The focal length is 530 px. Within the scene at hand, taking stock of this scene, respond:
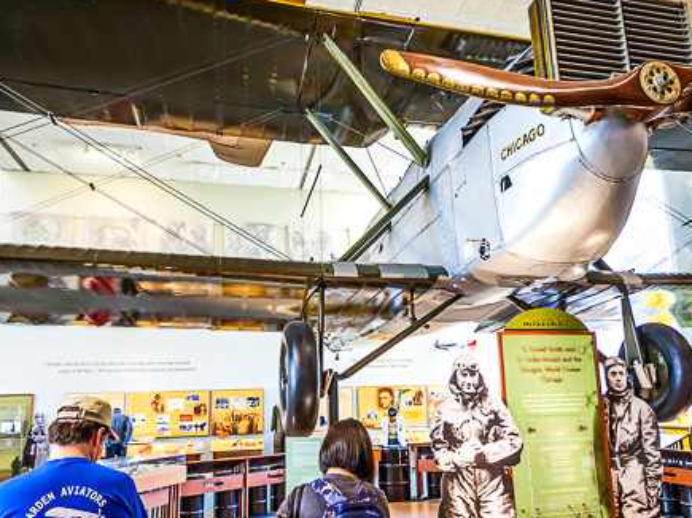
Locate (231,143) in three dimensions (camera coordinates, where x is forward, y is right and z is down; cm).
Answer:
(654, -133, -133)

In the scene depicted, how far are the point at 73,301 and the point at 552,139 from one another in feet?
11.2

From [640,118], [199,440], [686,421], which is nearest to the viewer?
[640,118]

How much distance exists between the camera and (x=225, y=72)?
4.74 metres

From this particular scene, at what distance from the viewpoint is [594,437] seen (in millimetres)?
3034

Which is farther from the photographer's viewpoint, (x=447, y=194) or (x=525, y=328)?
(x=447, y=194)

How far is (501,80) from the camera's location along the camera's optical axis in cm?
223

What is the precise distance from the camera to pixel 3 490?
164 cm

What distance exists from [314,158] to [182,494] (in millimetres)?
6207

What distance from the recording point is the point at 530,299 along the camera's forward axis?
13.5 feet

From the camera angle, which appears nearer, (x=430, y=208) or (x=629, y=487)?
(x=629, y=487)

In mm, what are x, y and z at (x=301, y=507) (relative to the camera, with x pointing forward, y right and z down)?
(1587, -135, 775)

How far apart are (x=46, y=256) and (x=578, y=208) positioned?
9.59 ft

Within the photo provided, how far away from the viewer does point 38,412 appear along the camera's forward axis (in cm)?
830

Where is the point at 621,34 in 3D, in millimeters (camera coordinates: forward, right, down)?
(2551, 1319, -1059)

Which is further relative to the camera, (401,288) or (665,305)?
(665,305)

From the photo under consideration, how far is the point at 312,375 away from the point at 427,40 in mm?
2763

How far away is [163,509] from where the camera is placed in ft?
21.0

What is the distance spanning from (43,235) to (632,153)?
9.54 meters

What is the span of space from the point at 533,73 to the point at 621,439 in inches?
87.8

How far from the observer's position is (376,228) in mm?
4868

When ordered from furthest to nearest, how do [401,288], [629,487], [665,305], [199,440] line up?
[199,440]
[665,305]
[401,288]
[629,487]

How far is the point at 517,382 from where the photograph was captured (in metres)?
3.02
